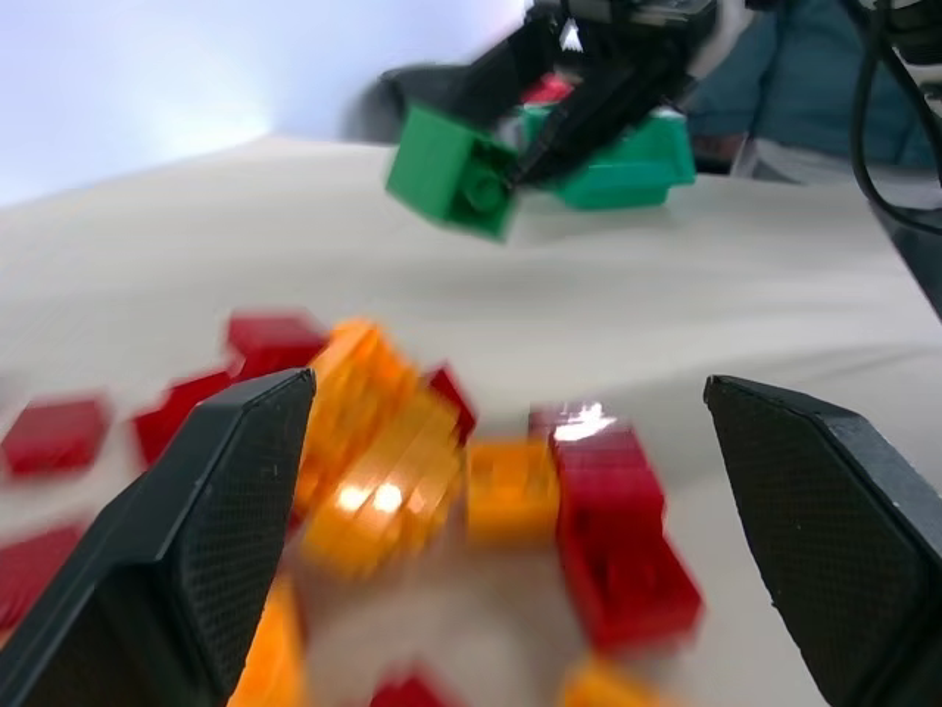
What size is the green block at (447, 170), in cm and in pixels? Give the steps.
True span ≈ 4.5 cm
Endpoints: (397, 154), (505, 188)
Span in the image = √((505 - 397)² + (188 - 154)²) = 113 px
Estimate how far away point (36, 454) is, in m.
0.243
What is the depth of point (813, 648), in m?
0.073
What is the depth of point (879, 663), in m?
0.063
